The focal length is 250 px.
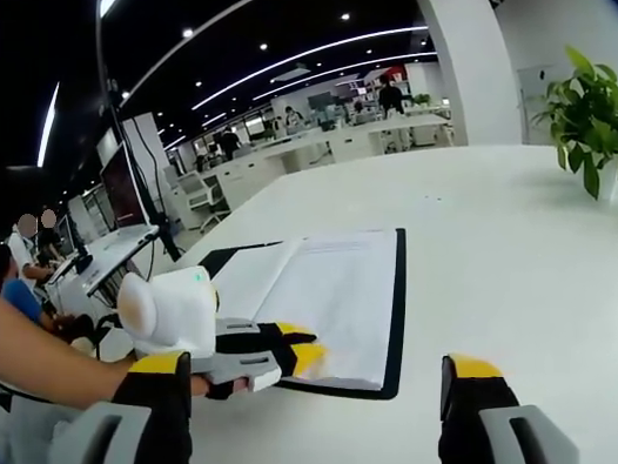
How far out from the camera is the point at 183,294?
15.1 centimetres

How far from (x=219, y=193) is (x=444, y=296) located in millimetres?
3238

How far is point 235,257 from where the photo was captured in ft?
1.80

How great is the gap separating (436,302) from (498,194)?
37.5 cm

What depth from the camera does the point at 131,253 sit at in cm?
49.3

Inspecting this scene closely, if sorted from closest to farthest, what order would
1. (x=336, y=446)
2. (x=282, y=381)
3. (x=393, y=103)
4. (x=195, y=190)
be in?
(x=336, y=446)
(x=282, y=381)
(x=195, y=190)
(x=393, y=103)

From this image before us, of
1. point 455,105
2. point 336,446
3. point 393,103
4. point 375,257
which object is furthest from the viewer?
point 393,103

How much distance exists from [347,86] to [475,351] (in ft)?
17.43

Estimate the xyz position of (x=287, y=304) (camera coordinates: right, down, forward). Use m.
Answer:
(-0.031, 0.102, 0.337)

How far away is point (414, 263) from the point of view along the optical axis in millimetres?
344

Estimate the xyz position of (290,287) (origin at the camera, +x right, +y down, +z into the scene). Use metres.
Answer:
(-0.028, 0.084, 0.372)

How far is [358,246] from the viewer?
41.7 cm

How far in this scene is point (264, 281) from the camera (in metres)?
0.41

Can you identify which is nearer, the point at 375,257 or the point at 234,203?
the point at 375,257

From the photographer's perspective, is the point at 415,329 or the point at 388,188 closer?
the point at 415,329

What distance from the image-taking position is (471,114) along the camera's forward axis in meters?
1.97

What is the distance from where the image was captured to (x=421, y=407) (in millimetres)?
162

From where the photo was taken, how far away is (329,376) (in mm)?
216

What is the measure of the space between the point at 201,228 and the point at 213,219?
21.9cm

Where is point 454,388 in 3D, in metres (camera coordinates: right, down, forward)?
(0.078, 0.082, 0.096)

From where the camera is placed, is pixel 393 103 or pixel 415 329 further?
pixel 393 103

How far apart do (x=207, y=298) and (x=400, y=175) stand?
70.5 centimetres

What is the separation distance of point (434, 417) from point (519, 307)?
168mm
